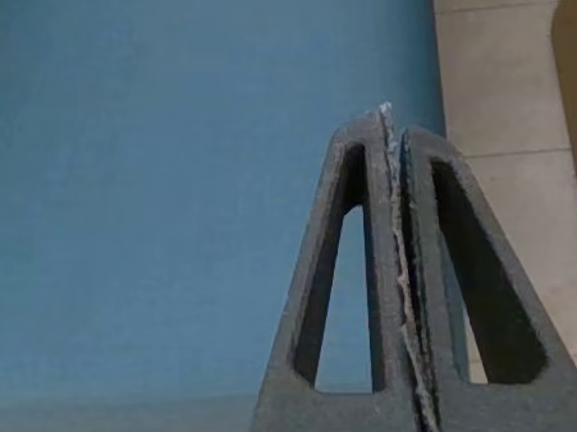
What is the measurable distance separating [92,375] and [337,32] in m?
0.393

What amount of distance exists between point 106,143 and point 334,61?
0.750ft

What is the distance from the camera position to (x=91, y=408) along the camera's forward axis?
26.15 inches

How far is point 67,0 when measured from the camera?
92.7cm

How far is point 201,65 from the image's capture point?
823 mm

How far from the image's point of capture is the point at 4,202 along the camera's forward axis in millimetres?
774

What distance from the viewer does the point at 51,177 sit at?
30.75 inches

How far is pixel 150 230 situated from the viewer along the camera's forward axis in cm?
72.1

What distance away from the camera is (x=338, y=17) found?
32.39 inches

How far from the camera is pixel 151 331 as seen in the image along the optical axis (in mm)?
667

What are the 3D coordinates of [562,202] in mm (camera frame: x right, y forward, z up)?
(425, 1278, 22)

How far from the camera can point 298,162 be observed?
72.8cm

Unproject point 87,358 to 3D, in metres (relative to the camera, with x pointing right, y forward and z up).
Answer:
(-0.157, 0.668, -0.111)

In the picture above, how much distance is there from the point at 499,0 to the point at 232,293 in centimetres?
107.8

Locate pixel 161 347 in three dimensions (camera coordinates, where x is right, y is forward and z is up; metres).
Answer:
(-0.097, 0.659, -0.101)
